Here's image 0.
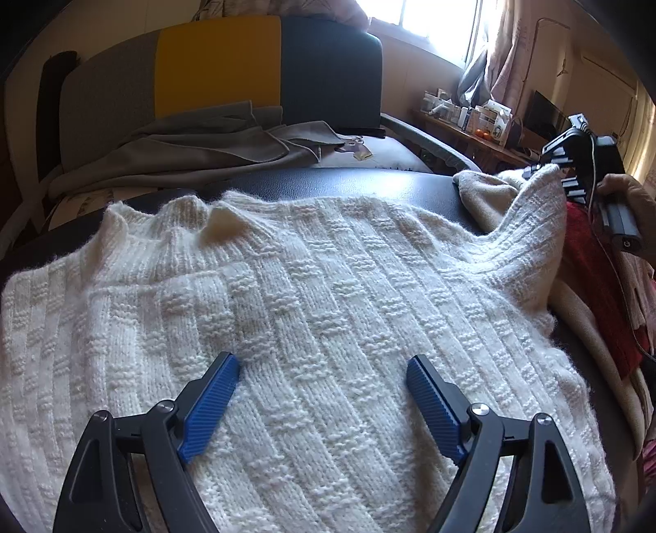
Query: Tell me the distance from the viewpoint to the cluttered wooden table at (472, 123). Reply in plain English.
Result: In this image, the depth of the cluttered wooden table at (472, 123) is roughly 87.2 centimetres.
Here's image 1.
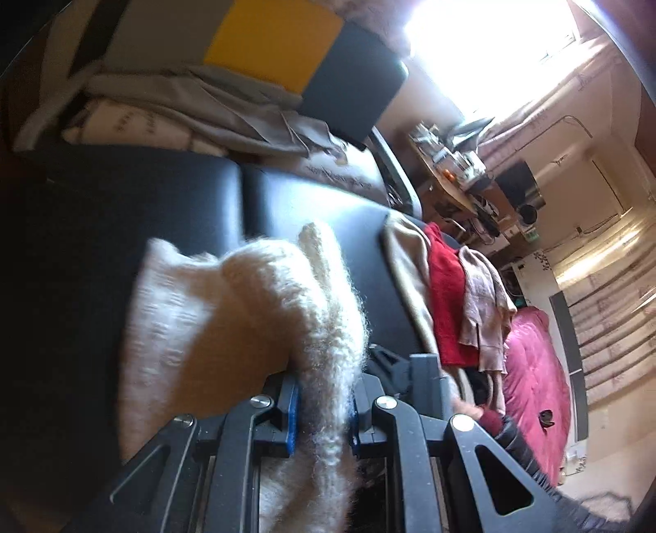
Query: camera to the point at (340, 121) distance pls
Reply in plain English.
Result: Measured from the camera, the point at (340, 121) is 87.3 centimetres away.
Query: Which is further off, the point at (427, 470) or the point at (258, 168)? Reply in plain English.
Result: Between the point at (427, 470) and the point at (258, 168), the greater distance from the camera belongs to the point at (258, 168).
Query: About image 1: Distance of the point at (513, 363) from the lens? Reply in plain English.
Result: Seen from the camera, the point at (513, 363) lies at a depth of 90.6 centimetres.
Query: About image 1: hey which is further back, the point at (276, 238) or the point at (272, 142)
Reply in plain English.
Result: Of the two, the point at (276, 238) and the point at (272, 142), the farther is the point at (272, 142).
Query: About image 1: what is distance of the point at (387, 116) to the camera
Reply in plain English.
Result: The distance between the camera and the point at (387, 116) comes out to 117.0 centimetres.
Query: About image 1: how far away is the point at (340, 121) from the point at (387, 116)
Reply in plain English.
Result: The distance from the point at (387, 116) to the point at (340, 121) is 50.7 centimetres.
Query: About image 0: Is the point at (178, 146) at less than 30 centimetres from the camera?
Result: no
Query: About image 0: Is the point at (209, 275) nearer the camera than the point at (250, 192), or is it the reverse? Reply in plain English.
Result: Depth-wise, of the point at (209, 275) and the point at (250, 192), the nearer is the point at (209, 275).
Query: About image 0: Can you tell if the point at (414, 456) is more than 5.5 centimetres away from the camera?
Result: yes
